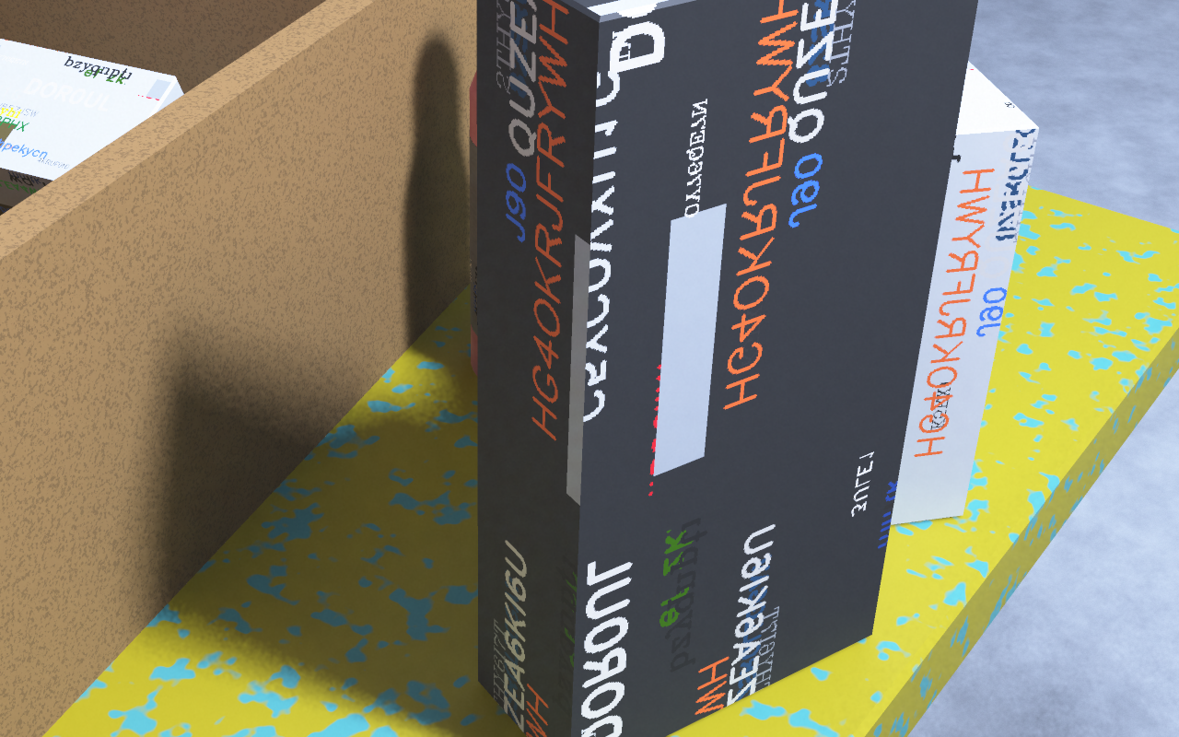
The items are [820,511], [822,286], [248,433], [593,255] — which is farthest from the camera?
[248,433]

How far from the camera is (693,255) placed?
1.074 feet

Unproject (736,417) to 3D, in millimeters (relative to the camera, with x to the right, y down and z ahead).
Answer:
(31, 10, 359)

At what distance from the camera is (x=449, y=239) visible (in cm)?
54.9

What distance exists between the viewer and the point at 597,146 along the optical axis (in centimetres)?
30.0

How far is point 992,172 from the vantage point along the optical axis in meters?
0.414

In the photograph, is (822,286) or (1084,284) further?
(1084,284)

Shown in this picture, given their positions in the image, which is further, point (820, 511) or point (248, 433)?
point (248, 433)

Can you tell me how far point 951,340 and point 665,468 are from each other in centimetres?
12.0

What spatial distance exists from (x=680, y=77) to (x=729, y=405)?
0.080 metres

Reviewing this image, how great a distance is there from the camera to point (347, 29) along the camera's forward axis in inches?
17.78

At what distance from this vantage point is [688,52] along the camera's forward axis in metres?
0.302

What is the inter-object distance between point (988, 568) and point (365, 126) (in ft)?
0.688

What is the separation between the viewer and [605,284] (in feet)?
1.041

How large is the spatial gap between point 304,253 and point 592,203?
17.2 centimetres

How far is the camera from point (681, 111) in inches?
12.10

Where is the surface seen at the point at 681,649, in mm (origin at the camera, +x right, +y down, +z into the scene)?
(21, 64, 387)

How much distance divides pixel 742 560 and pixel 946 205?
103mm

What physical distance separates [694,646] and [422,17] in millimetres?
207

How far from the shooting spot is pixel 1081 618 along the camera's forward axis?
4.589 ft

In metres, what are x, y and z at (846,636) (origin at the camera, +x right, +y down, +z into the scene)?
(0.064, 0.067, 0.426)

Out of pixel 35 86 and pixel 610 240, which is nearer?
pixel 610 240

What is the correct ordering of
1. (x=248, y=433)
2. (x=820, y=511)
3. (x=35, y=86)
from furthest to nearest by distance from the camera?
(x=35, y=86)
(x=248, y=433)
(x=820, y=511)
